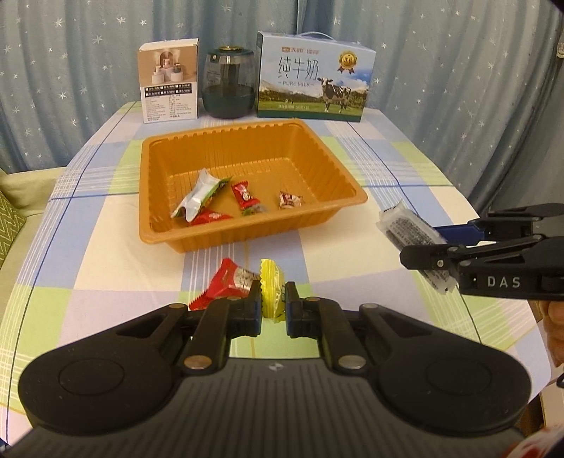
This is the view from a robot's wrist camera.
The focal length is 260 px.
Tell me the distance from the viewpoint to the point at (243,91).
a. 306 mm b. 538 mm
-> b
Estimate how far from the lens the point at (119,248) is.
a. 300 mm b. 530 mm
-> a
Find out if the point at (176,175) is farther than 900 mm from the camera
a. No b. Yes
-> a
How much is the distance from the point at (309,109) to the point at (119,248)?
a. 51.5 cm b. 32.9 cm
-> a
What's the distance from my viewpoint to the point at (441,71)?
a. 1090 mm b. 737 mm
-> b
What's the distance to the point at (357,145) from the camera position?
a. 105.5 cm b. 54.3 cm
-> b
